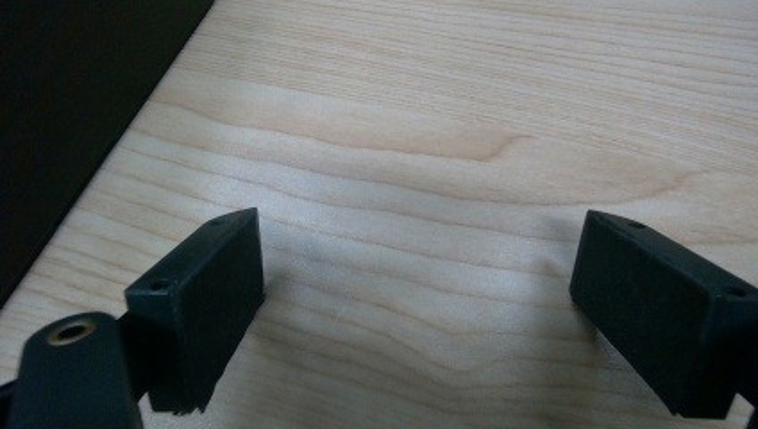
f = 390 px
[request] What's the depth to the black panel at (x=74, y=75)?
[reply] around 10.4 centimeters
